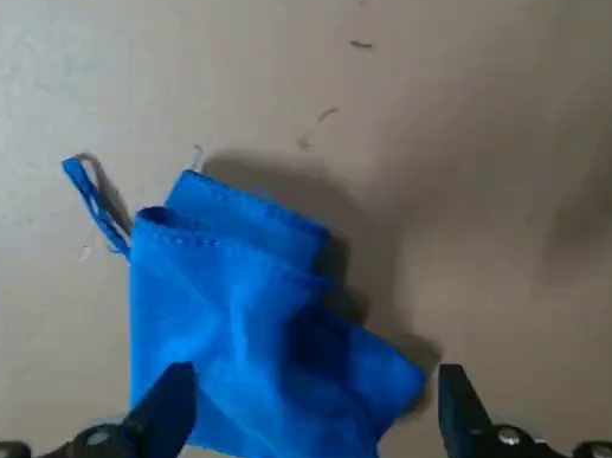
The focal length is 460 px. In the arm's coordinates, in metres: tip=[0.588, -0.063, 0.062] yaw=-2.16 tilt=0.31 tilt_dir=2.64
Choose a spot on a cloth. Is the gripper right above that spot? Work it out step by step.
Cloth: at (244, 339)
Going straight down, the gripper lands at: (322, 281)
Error right in the picture ≈ -0.027 m
Error up in the picture ≈ 0.005 m, ignoring height (the point only appears below the landing spot because of the viewpoint)
Picture right, in the arm's axes = (cos(yaw), sin(yaw)) = (cos(-2.16), sin(-2.16)) = (-0.556, -0.831)
Picture up, in the arm's axes = (-sin(yaw), cos(yaw)) = (0.831, -0.556)
Move = error right · picture right + error up · picture up = -0.027 · (-0.556, -0.831) + 0.005 · (0.831, -0.556) = (0.019, 0.020) m
Target = tip + move = (0.588, -0.063) + (0.019, 0.020) = (0.607, -0.043) m
Distance to move = √(0.019² + 0.020²) = 0.028 m
Lined up (within 0.02 m)? 0.028 ≥ 0.02, so no
